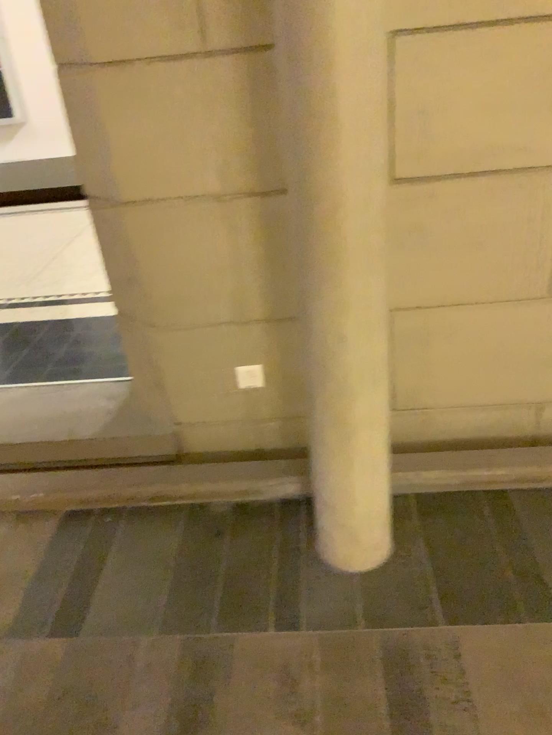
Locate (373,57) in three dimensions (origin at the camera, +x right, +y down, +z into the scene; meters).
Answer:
(0.18, -0.55, 1.10)

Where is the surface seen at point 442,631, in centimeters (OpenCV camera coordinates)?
(42, 68, 152)

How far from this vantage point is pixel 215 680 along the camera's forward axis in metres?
1.47

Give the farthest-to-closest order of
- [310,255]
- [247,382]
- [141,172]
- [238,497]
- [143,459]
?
[143,459], [247,382], [238,497], [141,172], [310,255]

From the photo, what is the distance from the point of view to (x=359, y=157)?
3.88 ft

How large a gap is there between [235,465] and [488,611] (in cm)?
96

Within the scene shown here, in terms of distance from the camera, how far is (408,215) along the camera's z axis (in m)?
1.82

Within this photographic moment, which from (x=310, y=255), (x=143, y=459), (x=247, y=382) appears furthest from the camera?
(x=143, y=459)

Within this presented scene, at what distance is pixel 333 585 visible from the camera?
5.50 feet

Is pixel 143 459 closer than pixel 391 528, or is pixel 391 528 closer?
pixel 391 528

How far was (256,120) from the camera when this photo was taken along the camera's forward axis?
5.60 feet

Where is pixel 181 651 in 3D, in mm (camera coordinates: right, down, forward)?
(-237, 741, 1548)

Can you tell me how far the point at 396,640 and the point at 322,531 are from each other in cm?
36

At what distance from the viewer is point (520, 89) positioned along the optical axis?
162 centimetres

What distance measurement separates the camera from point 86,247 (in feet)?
15.1

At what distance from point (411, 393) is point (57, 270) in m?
2.96

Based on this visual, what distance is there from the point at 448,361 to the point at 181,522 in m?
1.03

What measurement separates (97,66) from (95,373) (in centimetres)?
161

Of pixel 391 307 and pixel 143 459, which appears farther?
pixel 143 459

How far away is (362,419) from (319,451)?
0.17 meters

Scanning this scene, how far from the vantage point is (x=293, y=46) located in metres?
1.14

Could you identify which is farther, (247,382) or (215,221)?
(247,382)

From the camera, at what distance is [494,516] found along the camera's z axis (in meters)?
1.84
